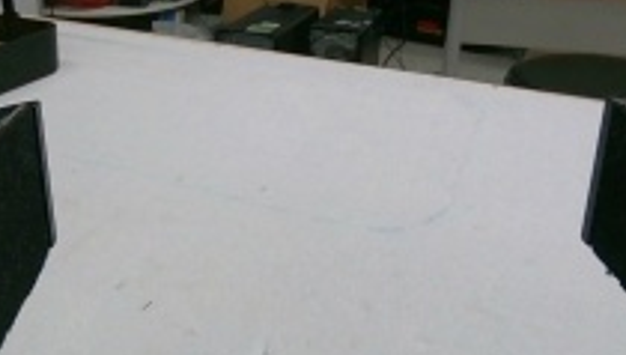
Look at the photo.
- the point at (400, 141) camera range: 33.7 centimetres.
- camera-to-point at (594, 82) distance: 116.2 centimetres.
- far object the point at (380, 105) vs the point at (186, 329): The point at (380, 105).
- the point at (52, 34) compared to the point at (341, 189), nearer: The point at (341, 189).
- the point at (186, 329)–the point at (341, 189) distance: 10.8 centimetres.
